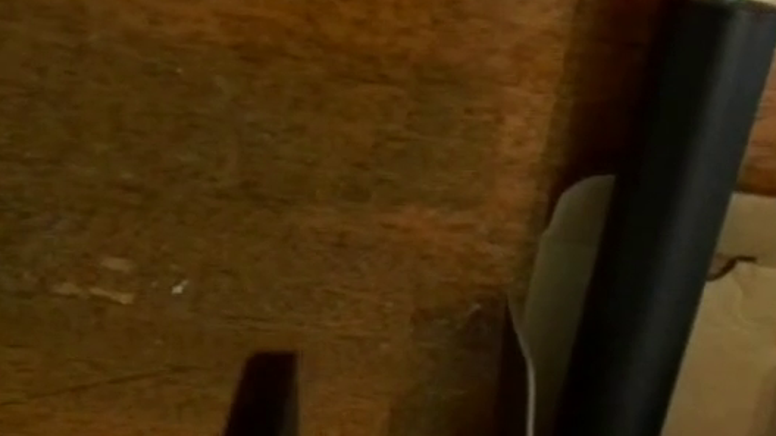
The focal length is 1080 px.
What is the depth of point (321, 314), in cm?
27.3
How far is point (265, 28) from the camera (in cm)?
24.4
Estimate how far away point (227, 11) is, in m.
0.243
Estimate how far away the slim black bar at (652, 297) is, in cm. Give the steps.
True size ≈ 2.4 cm
Endpoints: (589, 279), (697, 311)
Size in the image = √((697 − 589)² + (311 − 279)²) = 113 px
Depth = focal length × true size ÷ size in the image = 1080 × 2.4 ÷ 113 = 22.9 cm
